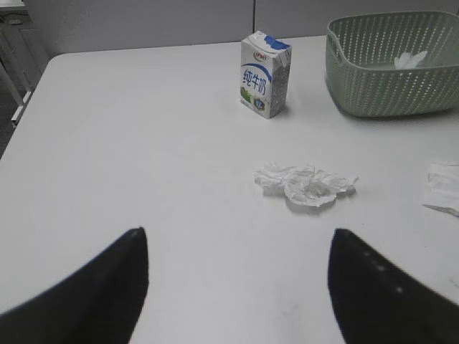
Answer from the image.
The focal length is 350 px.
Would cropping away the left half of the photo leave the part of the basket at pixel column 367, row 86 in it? yes
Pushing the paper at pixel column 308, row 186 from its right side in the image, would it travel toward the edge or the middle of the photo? the middle
